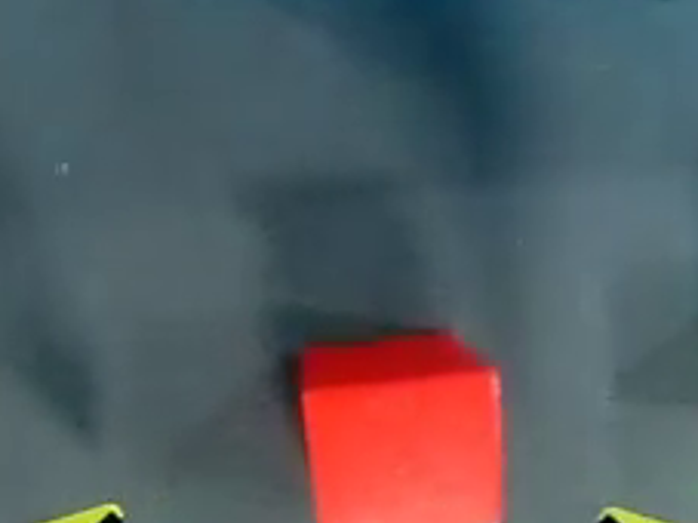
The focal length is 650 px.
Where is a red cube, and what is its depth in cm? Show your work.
Position in the image: (401, 413)
Edge pixels: (310, 452), (499, 429)
Apparent size = √((499 - 310)² + (452 - 429)²) = 190 px
Actual size ≈ 2.9 cm
Distance from the camera = focal length · actual size / apparent size = 650 · 2.9 / 190 = 9.9 cm
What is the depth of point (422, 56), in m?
0.116
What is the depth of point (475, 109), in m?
0.118
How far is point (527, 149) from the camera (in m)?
0.120
